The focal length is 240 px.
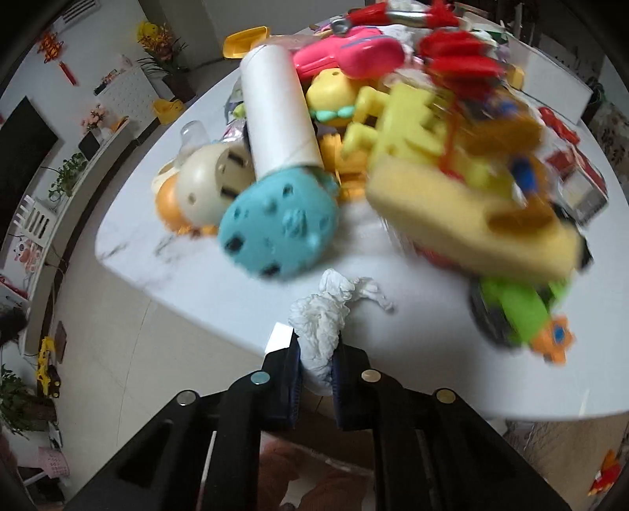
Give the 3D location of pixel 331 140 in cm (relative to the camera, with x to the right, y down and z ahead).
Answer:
(1.0, -8.6, 13.9)

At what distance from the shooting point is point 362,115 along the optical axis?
10.0 cm

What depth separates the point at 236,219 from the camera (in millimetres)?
113

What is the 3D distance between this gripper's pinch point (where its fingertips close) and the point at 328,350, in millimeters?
36

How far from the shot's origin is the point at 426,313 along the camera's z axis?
5.23 inches

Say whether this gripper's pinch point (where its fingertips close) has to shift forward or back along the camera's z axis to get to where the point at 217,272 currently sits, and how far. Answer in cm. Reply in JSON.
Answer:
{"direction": "forward", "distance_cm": 3.6}

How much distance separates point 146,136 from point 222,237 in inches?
113.40

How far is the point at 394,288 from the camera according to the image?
0.14 metres

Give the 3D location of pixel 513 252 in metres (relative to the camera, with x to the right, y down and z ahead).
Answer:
(0.070, -0.008, 0.065)

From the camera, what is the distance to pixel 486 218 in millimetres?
67

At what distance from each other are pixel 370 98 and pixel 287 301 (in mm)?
125

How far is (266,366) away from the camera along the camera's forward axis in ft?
0.28

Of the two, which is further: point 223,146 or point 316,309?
point 223,146

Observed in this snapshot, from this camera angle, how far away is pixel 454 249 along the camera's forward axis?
0.08m

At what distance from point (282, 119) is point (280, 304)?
10.9cm

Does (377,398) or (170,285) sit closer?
(377,398)

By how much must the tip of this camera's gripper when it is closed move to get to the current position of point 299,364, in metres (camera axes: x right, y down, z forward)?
(-0.008, 0.000, -0.037)

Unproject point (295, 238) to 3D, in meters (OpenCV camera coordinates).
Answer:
(-0.010, -0.016, 0.113)

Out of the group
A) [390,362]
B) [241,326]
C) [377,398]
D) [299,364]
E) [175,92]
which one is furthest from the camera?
[175,92]

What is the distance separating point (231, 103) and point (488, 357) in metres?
0.35

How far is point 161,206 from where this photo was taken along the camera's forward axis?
150mm

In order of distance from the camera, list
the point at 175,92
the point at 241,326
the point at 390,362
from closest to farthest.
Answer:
the point at 390,362 → the point at 241,326 → the point at 175,92

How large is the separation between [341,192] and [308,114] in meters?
0.06

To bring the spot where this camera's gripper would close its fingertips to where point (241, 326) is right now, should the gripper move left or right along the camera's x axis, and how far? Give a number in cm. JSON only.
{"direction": "left", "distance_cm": 4.9}

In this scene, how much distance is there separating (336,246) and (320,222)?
0.152 ft

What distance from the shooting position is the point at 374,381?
0.238 ft

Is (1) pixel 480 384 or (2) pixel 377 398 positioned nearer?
(2) pixel 377 398
